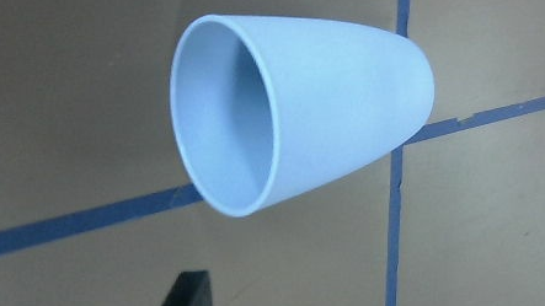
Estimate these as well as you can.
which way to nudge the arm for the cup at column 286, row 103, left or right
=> left
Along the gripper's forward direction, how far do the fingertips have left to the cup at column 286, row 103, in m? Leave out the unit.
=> 0.057
